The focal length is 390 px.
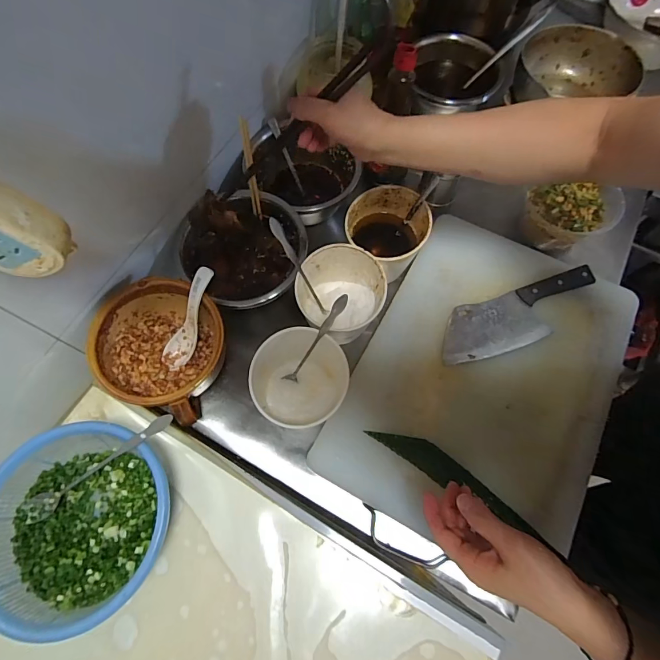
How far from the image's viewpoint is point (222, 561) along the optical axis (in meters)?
0.403

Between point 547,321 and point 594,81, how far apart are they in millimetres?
522

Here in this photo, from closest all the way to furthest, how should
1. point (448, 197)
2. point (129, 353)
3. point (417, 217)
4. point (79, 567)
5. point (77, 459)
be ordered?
point (79, 567) < point (77, 459) < point (129, 353) < point (417, 217) < point (448, 197)

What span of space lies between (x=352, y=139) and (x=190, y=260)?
27.1cm

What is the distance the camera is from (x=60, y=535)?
1.287 ft

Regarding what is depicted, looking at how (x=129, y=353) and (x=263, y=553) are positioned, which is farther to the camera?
(x=129, y=353)

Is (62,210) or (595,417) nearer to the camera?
(62,210)

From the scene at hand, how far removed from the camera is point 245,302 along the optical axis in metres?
0.496

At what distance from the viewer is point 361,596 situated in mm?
391

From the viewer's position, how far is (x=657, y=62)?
73.2cm

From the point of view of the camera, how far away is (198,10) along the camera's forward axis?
642 millimetres

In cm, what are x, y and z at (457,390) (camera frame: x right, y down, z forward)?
(16.6, 7.9, 50.7)

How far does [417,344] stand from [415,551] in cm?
31.0

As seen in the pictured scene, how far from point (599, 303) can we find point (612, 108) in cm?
29.6

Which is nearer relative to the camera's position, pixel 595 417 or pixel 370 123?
pixel 370 123

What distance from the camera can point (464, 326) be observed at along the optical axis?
21.14 inches

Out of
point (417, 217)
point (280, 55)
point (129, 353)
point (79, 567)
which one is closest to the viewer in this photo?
point (79, 567)

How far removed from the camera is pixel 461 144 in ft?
1.263

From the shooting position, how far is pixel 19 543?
1.270 ft

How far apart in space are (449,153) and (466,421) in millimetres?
314

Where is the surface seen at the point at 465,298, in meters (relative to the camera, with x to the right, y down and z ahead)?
(0.196, -0.046, 0.560)

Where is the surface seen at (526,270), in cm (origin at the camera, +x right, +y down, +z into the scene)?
(28.8, -8.7, 56.9)

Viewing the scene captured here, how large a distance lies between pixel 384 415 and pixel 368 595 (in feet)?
0.619
